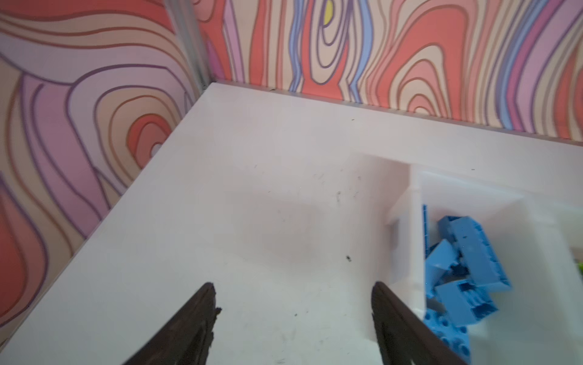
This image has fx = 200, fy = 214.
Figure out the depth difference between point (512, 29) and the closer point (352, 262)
Around 6cm.
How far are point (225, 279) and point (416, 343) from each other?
Around 22cm.
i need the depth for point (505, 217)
Around 22cm.
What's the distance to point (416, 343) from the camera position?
Around 6cm.
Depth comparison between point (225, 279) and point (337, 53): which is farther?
Point (337, 53).
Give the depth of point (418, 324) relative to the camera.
Around 7cm.
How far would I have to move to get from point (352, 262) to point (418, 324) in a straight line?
Around 19cm.
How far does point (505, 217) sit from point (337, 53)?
Around 34cm.
